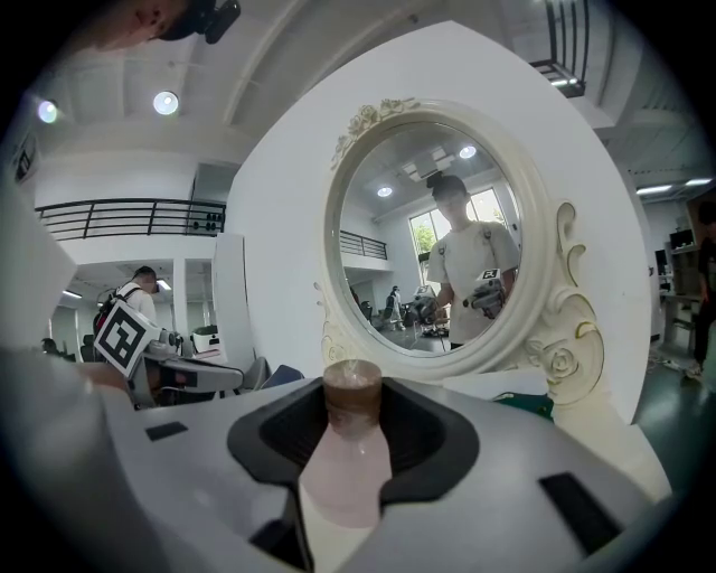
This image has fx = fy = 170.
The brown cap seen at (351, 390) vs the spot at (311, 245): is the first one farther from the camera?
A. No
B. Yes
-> A.
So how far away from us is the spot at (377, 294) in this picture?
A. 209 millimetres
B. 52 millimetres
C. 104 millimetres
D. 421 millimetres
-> D.
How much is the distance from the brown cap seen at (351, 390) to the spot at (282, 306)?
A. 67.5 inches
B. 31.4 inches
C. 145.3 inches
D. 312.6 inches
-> B.
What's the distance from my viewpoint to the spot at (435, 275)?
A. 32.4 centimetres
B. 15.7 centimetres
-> A.
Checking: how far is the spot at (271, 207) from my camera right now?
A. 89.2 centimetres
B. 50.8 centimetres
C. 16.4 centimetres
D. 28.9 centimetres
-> A.
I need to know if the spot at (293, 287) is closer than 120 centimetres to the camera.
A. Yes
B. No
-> A.
